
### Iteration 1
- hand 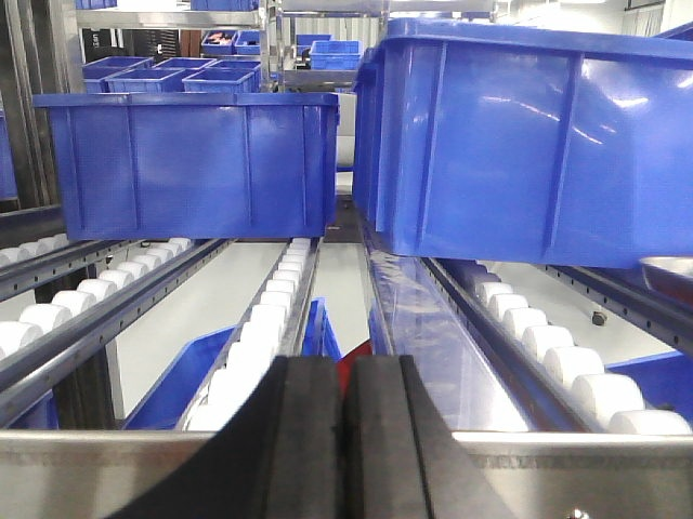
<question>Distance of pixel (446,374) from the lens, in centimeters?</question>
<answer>About 25.2 cm from the camera.</answer>
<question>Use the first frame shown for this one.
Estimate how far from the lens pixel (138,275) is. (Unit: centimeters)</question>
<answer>Roughly 50.9 cm from the viewpoint.</answer>

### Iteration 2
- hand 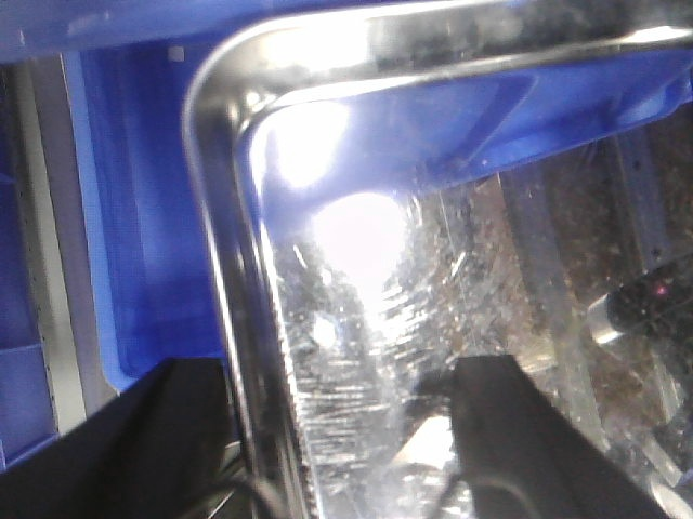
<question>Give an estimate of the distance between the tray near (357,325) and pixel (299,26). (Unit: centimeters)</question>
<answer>Looks like 6.5 cm.</answer>
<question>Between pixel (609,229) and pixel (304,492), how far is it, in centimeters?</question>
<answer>Roughly 17.9 cm in a straight line.</answer>

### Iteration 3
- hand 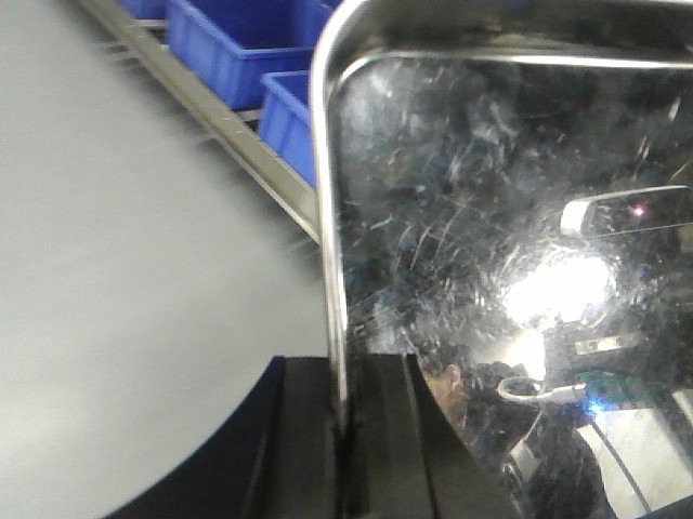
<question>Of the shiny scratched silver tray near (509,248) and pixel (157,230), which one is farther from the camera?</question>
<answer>It would be pixel (157,230).</answer>
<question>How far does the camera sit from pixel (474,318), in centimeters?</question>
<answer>It's roughly 17.1 cm from the lens.</answer>

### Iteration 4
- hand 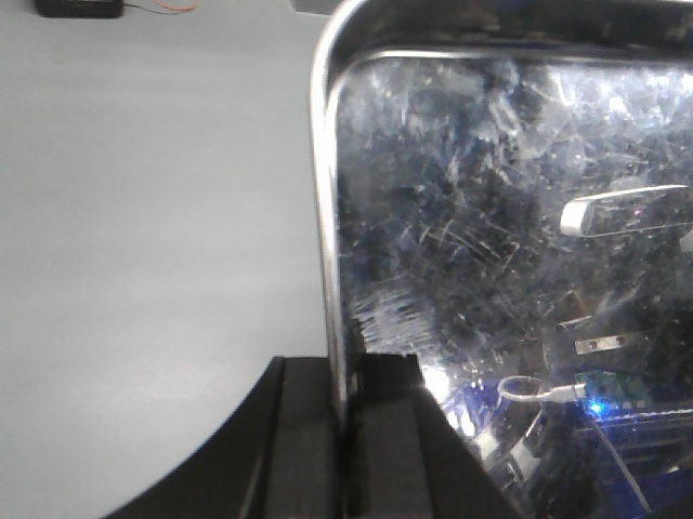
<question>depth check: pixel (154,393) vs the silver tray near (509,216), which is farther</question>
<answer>Pixel (154,393).</answer>

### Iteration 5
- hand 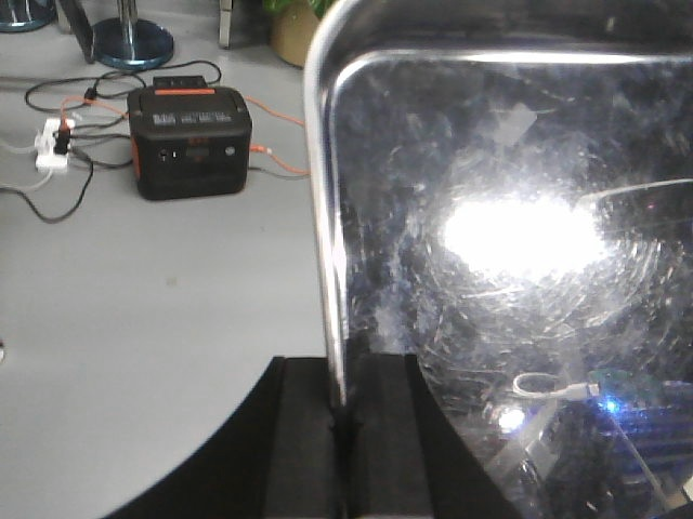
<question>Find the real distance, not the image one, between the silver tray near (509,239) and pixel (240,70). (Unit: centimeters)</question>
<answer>Best guess: 235.1 cm.</answer>
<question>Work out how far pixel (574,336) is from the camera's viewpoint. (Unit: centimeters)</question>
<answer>18.3 cm.</answer>
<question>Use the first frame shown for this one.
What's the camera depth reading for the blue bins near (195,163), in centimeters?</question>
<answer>Estimated at 61.5 cm.</answer>
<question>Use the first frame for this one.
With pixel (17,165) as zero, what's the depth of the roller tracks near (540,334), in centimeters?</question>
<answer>Close to -41.5 cm.</answer>
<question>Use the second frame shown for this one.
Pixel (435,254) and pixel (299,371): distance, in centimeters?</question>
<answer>I get 6.1 cm.</answer>
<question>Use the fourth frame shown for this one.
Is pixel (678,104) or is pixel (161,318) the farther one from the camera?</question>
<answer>It would be pixel (161,318).</answer>
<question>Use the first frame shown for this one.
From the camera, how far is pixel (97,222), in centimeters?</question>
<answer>The camera is 63.5 cm from pixel (97,222).</answer>
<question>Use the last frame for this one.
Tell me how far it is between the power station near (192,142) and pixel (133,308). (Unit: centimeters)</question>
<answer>That's roughly 57.3 cm.</answer>
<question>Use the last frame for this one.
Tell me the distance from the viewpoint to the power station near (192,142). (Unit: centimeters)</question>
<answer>I'd estimate 169.7 cm.</answer>
